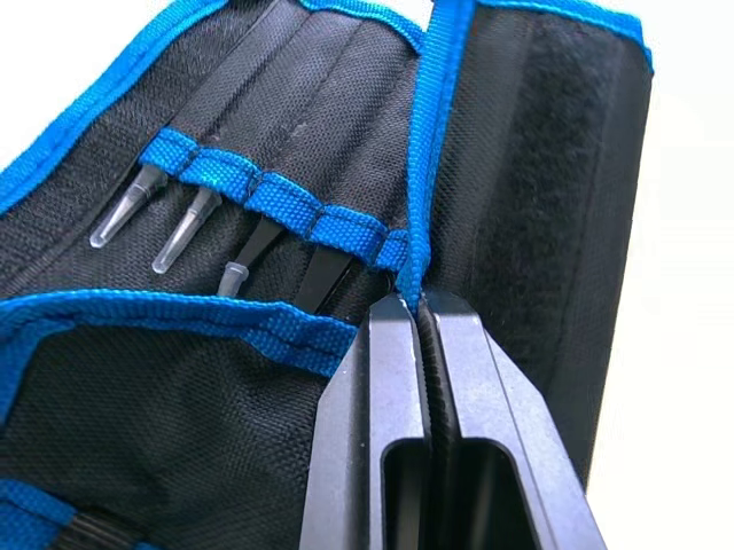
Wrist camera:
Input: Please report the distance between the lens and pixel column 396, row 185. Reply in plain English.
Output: About 122 millimetres from the camera.
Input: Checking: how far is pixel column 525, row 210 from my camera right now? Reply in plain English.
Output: I'd say 109 millimetres.
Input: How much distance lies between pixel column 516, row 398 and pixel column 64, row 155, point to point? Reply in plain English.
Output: I get 127 millimetres.
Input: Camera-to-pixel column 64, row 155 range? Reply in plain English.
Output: Somewhere near 120 millimetres.
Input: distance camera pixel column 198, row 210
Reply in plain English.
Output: Somewhere near 113 millimetres.
